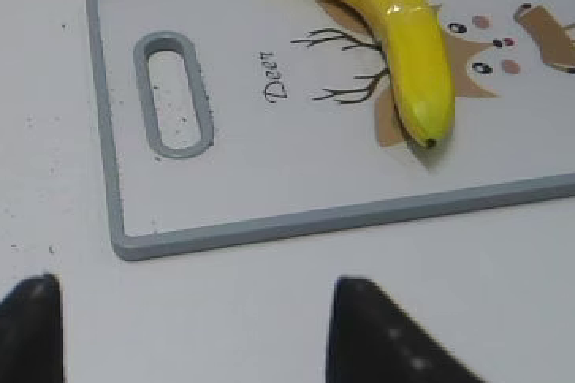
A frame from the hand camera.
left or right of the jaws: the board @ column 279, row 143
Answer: right
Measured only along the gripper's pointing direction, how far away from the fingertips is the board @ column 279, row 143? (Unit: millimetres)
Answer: 326 millimetres
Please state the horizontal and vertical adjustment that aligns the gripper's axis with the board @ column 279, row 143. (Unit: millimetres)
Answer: right 54 millimetres, down 96 millimetres
